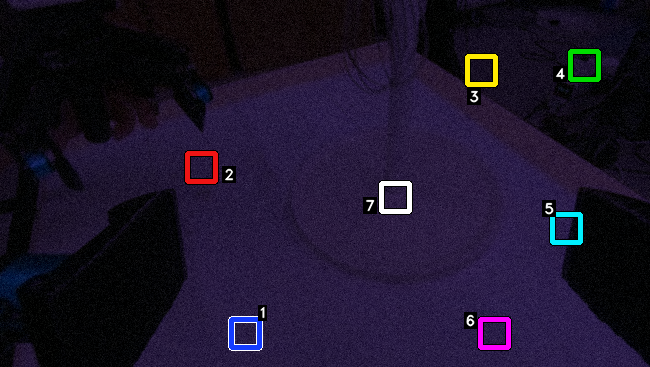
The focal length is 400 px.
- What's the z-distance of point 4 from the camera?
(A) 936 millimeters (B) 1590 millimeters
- (B) 1590 millimeters
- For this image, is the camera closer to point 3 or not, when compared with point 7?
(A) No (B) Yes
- (A) No
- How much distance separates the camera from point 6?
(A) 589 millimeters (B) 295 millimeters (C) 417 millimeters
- (B) 295 millimeters
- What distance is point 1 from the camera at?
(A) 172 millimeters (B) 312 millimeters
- (B) 312 millimeters
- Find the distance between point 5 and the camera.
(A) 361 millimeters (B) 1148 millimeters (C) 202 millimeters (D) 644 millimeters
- (A) 361 millimeters
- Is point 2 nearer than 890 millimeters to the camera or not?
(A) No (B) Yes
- (B) Yes
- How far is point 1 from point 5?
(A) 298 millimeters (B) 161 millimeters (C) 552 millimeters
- (A) 298 millimeters
